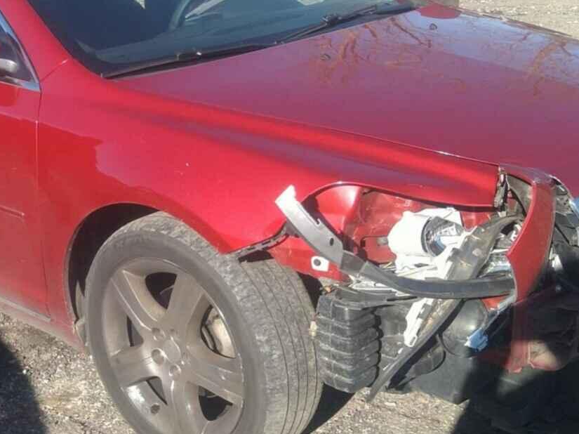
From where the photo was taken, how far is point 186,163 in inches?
119

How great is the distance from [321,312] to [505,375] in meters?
0.50

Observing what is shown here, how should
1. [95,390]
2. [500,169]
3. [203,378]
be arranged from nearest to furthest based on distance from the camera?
1. [500,169]
2. [203,378]
3. [95,390]

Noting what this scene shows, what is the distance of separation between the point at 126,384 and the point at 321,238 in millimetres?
1065

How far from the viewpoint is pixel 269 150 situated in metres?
2.91

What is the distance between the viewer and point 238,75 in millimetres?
3330

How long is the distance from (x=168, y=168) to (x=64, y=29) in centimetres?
78

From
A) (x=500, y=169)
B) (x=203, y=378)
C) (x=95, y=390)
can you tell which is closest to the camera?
(x=500, y=169)

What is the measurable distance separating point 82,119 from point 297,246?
0.88 m

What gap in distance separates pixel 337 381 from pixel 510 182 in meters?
0.71

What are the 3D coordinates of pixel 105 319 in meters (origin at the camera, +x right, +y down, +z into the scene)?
(-0.60, 0.33, 3.41)

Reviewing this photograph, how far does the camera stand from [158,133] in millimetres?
3105

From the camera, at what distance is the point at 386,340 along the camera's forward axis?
2.94 metres

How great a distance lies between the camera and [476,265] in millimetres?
2717

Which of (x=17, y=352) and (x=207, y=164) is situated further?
(x=17, y=352)

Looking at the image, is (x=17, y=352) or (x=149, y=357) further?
(x=17, y=352)

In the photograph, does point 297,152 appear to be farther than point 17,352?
No

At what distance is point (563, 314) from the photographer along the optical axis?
279 centimetres

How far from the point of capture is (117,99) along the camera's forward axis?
324 cm

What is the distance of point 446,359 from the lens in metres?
2.91

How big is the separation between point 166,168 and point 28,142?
62cm

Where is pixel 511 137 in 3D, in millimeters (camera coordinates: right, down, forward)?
(586, -210, 2891)

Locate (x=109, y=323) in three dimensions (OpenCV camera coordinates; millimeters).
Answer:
(-582, 345, 3412)
